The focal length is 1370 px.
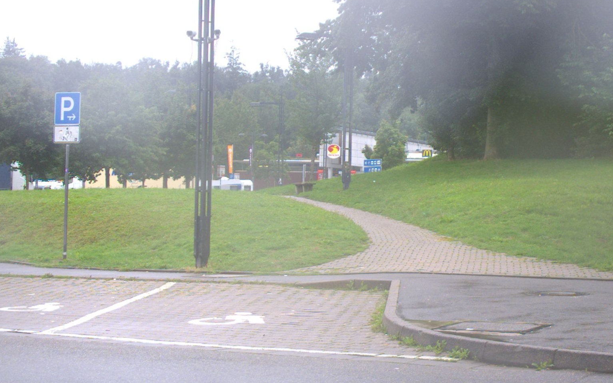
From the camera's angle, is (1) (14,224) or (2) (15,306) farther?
(1) (14,224)

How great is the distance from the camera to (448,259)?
2271 cm

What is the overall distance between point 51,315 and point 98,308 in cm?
91

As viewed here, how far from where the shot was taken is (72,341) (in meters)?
13.9

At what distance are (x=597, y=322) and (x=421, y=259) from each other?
920 centimetres

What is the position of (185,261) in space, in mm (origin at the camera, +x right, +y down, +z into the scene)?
(-2158, 1235, 24432)

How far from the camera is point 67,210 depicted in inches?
1194

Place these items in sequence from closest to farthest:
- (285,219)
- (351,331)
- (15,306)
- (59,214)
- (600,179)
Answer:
1. (351,331)
2. (15,306)
3. (285,219)
4. (59,214)
5. (600,179)

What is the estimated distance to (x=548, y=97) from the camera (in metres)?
45.1

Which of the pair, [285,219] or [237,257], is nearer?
[237,257]

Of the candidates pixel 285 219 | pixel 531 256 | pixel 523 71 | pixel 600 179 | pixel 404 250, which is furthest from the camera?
pixel 523 71

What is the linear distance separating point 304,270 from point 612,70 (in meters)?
23.8

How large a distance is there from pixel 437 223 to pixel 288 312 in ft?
48.2

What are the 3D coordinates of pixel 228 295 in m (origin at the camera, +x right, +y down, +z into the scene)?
(-1.07, 1.42, 18.82)

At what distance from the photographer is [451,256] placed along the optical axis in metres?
23.4

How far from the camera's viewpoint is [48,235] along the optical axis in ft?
94.8

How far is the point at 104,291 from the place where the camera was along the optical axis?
19.9m

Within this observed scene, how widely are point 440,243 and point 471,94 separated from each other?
20278 millimetres

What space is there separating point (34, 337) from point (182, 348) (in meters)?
1.78

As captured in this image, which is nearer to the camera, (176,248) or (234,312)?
(234,312)

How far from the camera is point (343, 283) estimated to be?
1936 cm

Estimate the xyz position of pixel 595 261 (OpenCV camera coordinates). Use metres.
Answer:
(4.56, 1.10, 21.61)

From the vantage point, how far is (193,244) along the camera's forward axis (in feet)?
86.1
